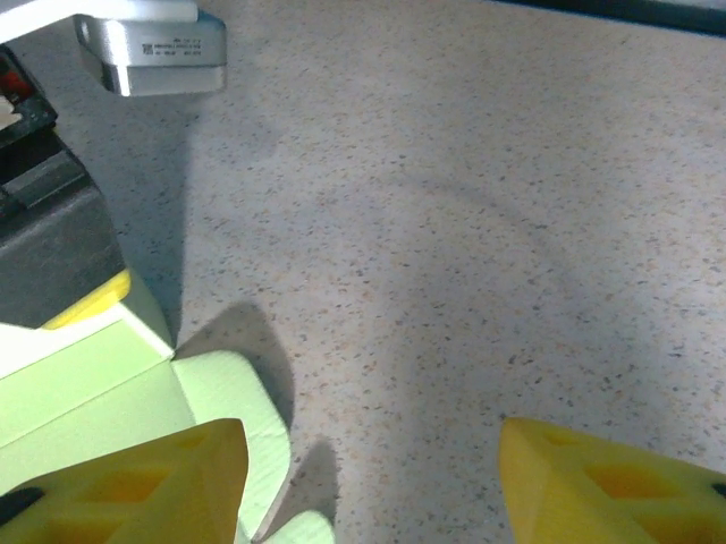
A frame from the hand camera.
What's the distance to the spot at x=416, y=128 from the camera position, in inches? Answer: 13.4
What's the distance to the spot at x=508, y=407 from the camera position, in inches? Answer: 8.6
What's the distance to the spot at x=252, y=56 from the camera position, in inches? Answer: 15.8
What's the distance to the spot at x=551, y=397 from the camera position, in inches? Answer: 8.7
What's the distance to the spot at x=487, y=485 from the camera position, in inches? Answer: 7.9
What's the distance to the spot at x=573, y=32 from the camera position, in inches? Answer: 16.2
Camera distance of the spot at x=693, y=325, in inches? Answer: 9.5
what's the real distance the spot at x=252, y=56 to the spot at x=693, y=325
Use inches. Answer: 15.6
